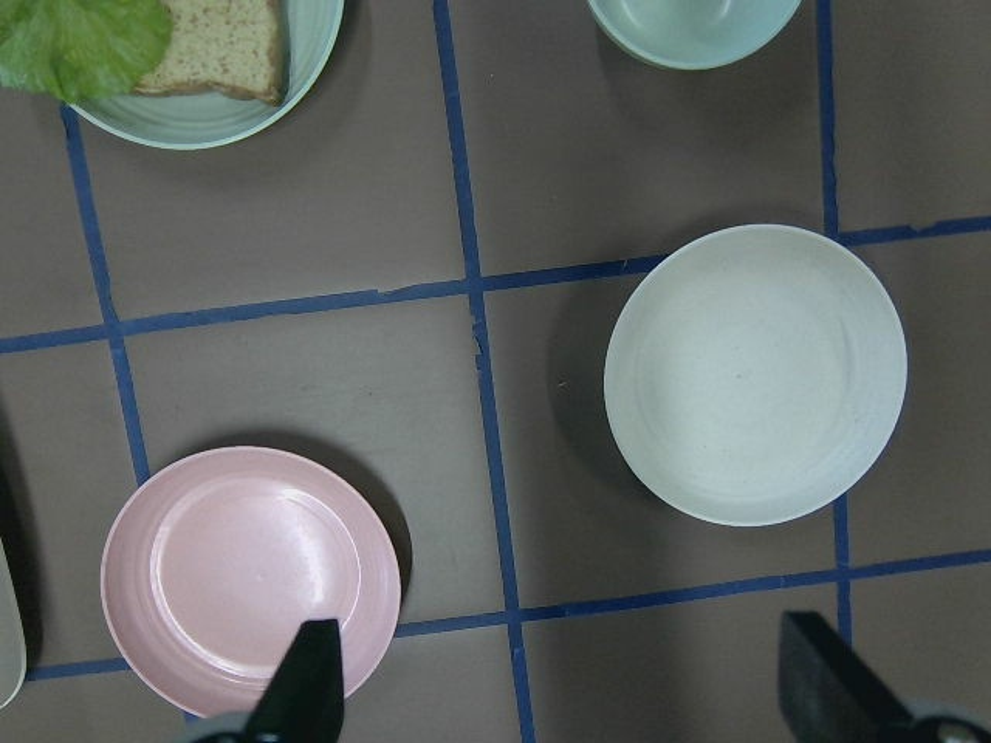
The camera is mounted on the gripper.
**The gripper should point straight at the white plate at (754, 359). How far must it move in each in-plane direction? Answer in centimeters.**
right 15.9, then up 3.0

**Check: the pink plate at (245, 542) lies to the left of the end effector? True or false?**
True

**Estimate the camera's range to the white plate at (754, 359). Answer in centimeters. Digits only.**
49.1

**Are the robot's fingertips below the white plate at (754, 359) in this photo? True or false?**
True

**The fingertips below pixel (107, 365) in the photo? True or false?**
True

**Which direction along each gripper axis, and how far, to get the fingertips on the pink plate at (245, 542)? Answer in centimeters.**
left 19.3, then down 9.9, then forward 33.3

